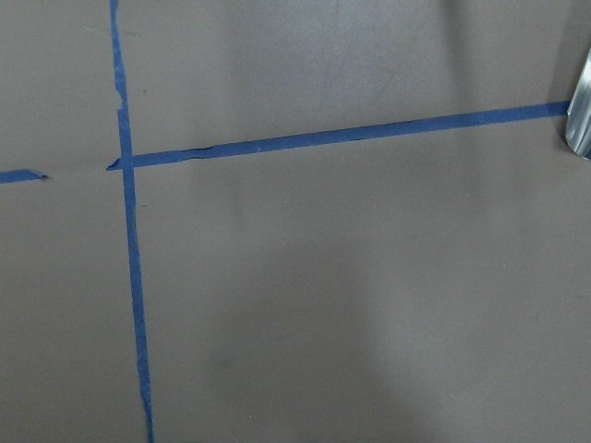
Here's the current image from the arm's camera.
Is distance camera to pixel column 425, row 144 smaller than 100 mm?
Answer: No.
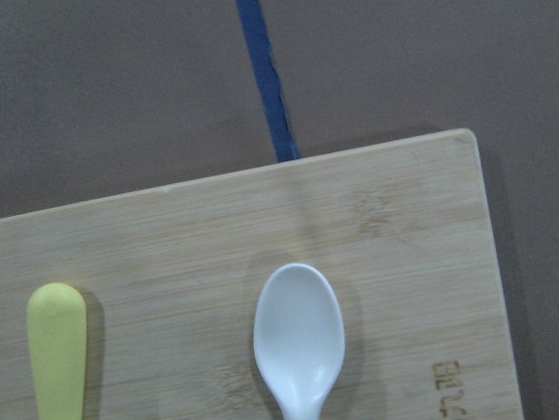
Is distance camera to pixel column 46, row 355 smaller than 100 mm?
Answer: No.
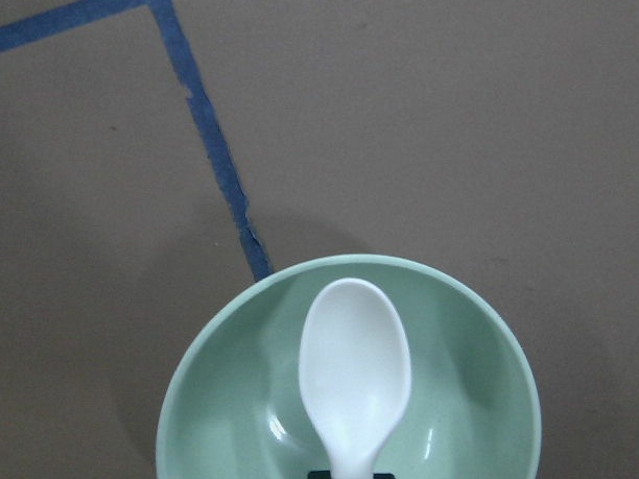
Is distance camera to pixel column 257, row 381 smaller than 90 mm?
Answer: No.
